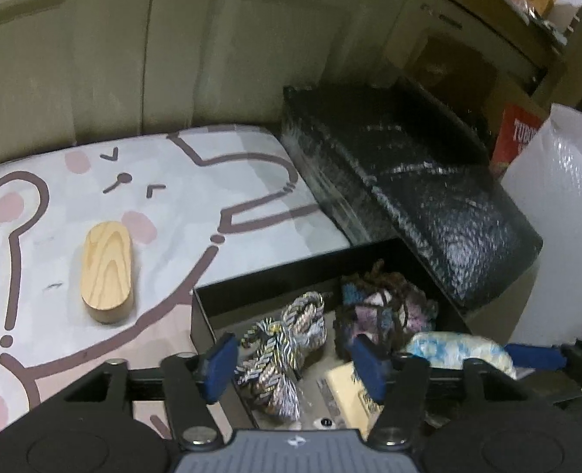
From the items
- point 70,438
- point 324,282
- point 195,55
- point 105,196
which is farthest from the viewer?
point 195,55

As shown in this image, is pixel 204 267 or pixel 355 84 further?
pixel 355 84

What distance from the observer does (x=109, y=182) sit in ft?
1.06

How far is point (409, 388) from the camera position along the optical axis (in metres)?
0.08

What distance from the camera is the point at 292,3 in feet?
1.08

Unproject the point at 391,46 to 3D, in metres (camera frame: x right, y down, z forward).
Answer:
(0.161, -0.314, 0.446)

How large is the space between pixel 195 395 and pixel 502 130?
52.6 centimetres

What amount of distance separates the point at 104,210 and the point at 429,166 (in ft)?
1.22

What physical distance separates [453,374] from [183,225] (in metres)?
0.28

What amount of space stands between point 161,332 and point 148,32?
0.32 meters

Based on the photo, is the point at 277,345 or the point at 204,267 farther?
the point at 204,267

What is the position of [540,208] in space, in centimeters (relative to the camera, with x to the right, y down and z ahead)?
(39.2, -5.5, 39.9)

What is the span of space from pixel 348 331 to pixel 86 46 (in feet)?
1.30

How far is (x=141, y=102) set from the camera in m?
0.35

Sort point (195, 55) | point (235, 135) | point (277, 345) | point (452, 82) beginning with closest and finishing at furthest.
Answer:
point (277, 345) < point (195, 55) < point (235, 135) < point (452, 82)

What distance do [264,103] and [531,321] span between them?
54.5cm

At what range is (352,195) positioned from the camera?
13.50 inches

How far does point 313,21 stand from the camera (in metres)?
0.36

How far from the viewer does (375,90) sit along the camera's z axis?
47.4cm

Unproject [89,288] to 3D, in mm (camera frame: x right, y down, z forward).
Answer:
(-159, 37, 217)

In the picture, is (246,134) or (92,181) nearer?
(92,181)

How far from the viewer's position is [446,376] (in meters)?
0.09

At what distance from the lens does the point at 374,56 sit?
1.484ft
